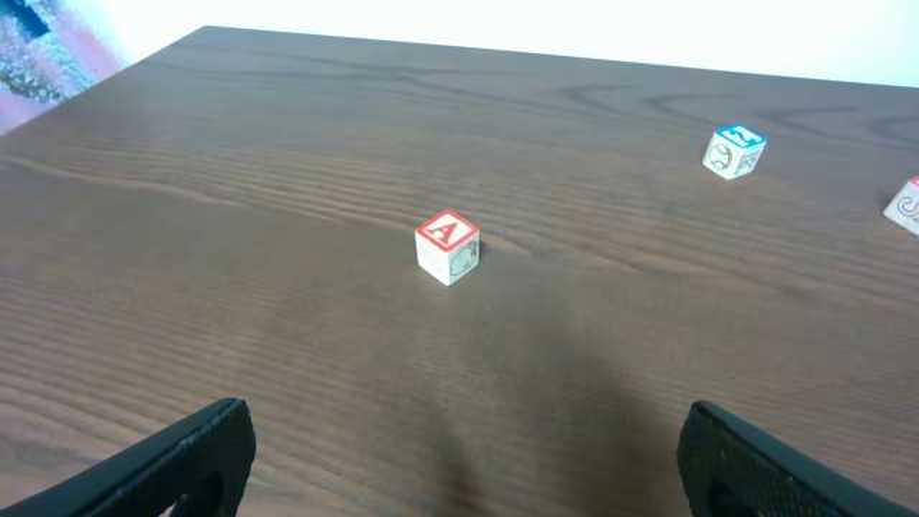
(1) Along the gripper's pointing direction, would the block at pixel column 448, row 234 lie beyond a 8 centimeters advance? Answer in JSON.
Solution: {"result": true}
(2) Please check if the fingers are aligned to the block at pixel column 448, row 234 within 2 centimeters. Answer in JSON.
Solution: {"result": false}
